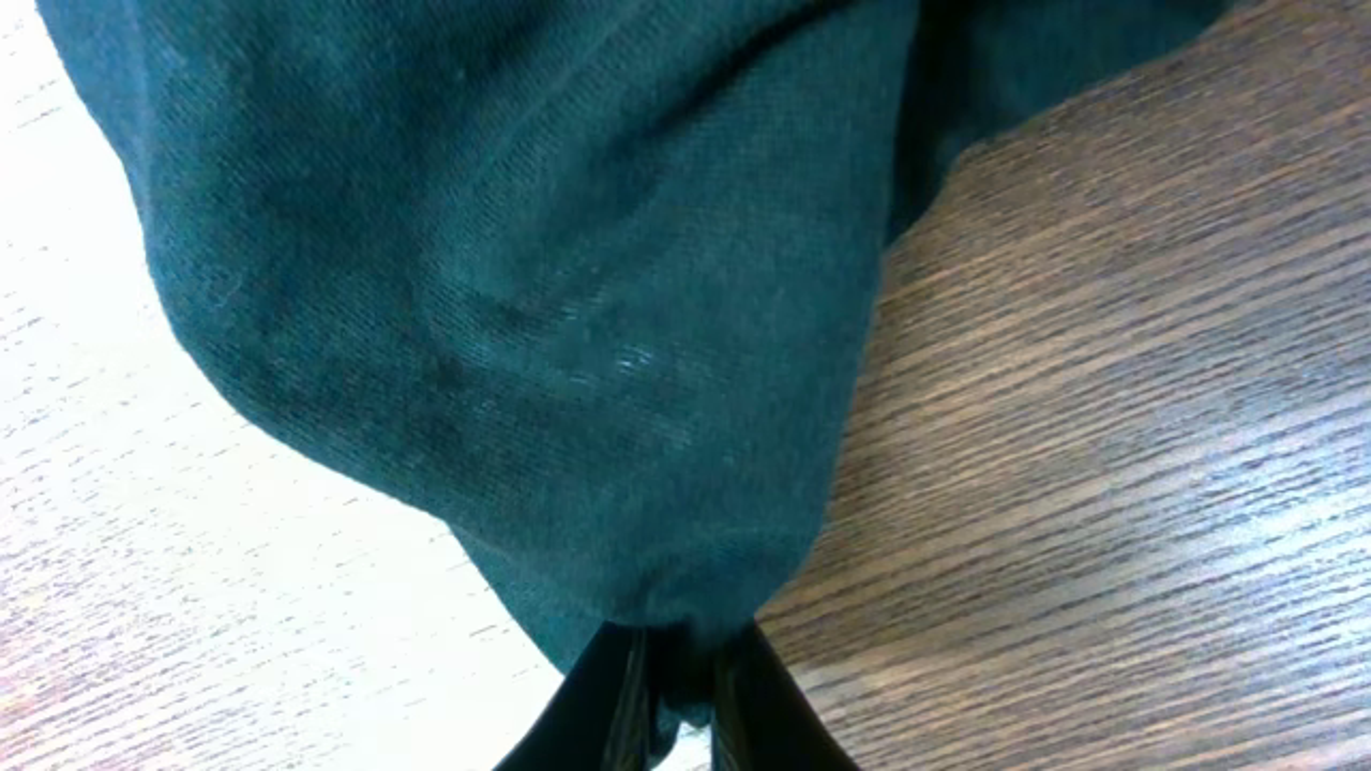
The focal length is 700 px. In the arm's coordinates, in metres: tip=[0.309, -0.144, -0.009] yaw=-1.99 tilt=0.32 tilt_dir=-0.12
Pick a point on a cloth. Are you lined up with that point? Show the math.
Cloth: pixel (521, 215)
Going straight down, the gripper lands at: (678, 631)
Error right in the image ≈ -0.016 m
Error up in the image ≈ 0.054 m
Image right, in the arm's axes = (cos(yaw), sin(yaw)) = (cos(-1.99), sin(-1.99)) = (-0.407, -0.913)
Image up, in the arm's axes = (-sin(yaw), cos(yaw)) = (0.913, -0.407)
Move = error right · image right + error up · image up = -0.016 · (-0.407, -0.913) + 0.054 · (0.913, -0.407) = (0.056, -0.007) m
Target = tip + move = (0.309, -0.144) + (0.056, -0.007) = (0.365, -0.151) m
Length of the move = √(0.056² + (-0.007)²) = 0.056 m
Lined up (within 0.02 m)? 0.056 ≥ 0.02, so no
